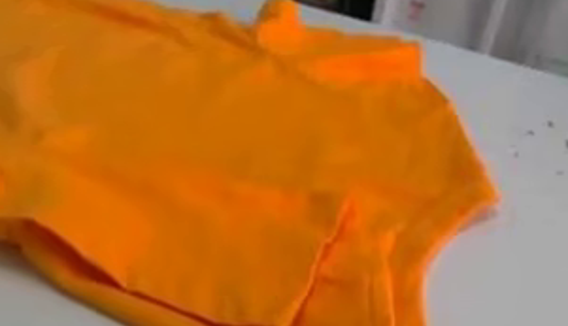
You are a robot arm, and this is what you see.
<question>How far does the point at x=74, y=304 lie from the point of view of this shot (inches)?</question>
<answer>Roughly 9.6in from the viewpoint.</answer>
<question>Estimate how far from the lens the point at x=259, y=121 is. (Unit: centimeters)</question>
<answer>Approximately 39.5cm.</answer>
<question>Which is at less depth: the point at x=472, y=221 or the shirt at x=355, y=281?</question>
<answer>The shirt at x=355, y=281, it seems.</answer>
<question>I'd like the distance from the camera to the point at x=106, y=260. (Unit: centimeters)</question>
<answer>I'd estimate 26.2cm.</answer>
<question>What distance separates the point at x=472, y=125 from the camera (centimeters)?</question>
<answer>Roughly 43.8cm from the viewpoint.</answer>
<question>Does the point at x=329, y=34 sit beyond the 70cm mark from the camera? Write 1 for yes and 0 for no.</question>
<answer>0</answer>
